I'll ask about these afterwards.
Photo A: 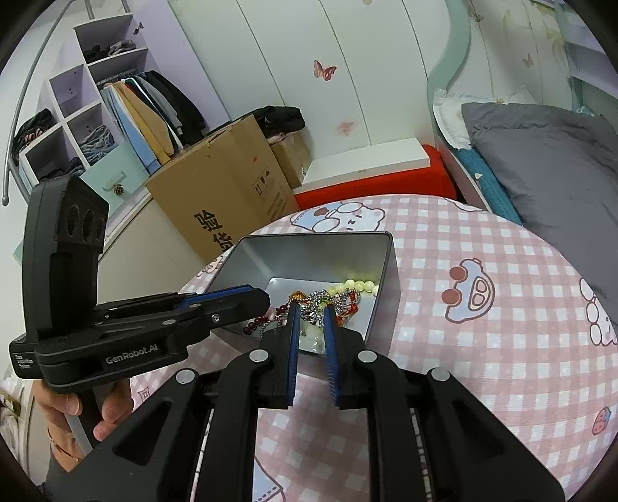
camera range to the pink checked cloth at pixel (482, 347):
13 cm
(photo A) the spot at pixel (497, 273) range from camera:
16 cm
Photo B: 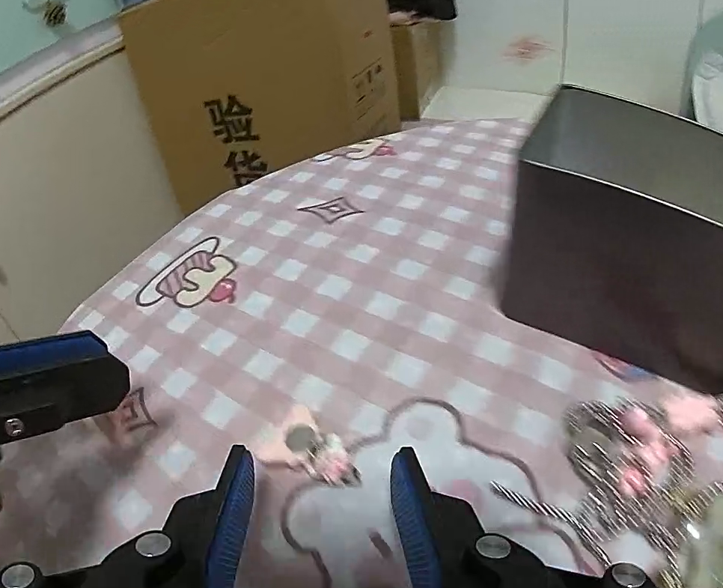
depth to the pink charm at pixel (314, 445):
14 cm
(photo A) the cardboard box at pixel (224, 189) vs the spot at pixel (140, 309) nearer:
The spot at pixel (140, 309)
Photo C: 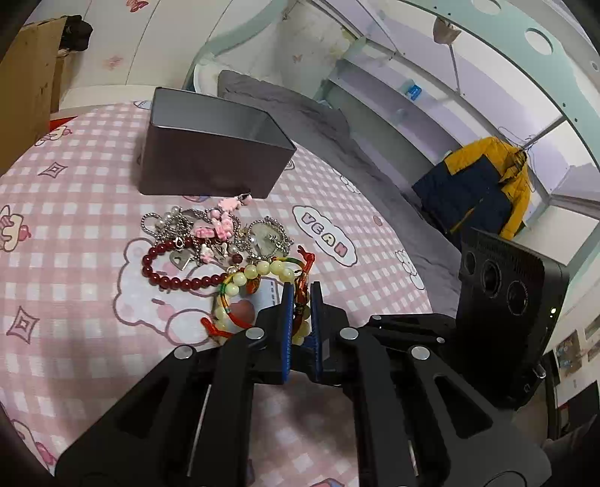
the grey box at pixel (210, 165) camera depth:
18 cm
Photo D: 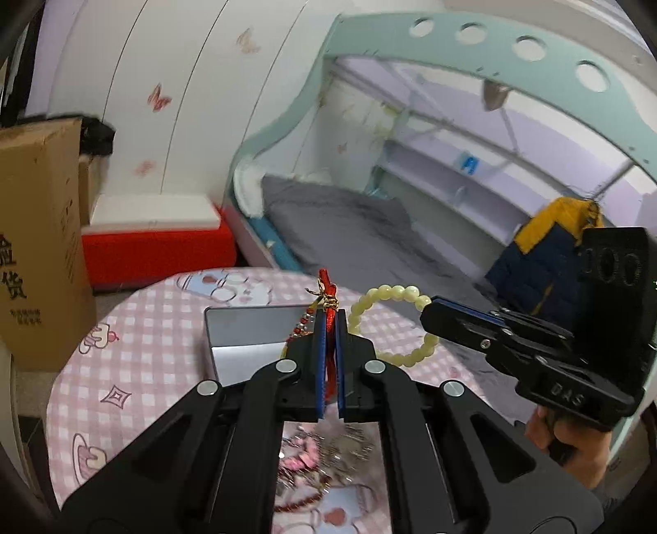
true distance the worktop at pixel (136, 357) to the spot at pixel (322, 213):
113 cm
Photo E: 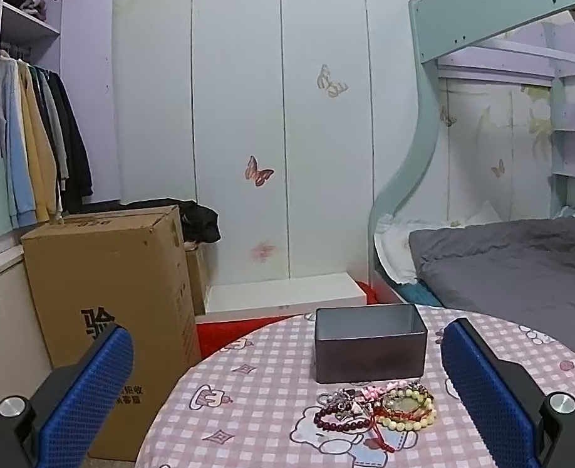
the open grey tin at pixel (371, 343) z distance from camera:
45 cm
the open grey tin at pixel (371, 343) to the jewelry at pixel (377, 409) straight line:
8 cm
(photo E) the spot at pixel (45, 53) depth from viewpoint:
132 cm
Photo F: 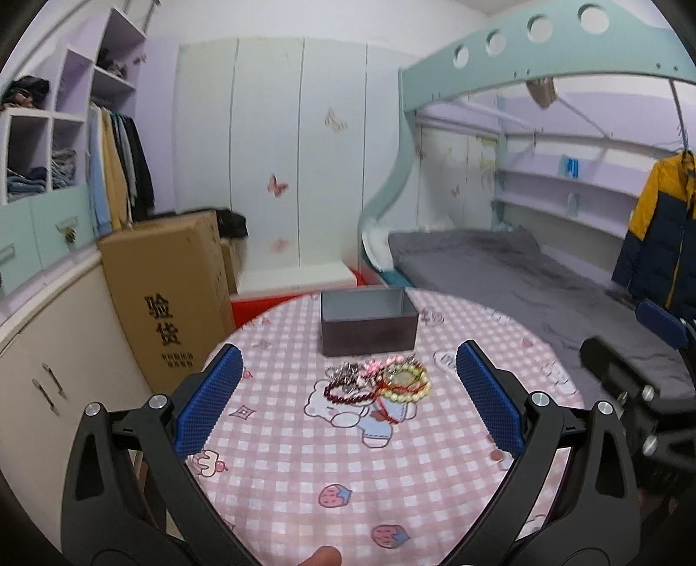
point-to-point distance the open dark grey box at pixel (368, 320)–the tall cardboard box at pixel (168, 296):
79 cm
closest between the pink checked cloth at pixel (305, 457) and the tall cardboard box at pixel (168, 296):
The pink checked cloth
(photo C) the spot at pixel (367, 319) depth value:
21 cm
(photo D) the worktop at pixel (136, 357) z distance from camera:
18 cm
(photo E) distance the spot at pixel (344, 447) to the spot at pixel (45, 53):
179 cm
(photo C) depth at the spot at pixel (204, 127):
24 cm
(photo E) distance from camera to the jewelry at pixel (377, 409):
40 cm
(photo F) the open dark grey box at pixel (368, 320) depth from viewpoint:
37 cm
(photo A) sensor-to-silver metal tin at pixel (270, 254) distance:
23 cm
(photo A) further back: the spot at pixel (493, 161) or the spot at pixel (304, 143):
The spot at pixel (304, 143)
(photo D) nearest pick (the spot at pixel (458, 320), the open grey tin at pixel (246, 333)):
The spot at pixel (458, 320)
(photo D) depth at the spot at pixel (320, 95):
131 cm
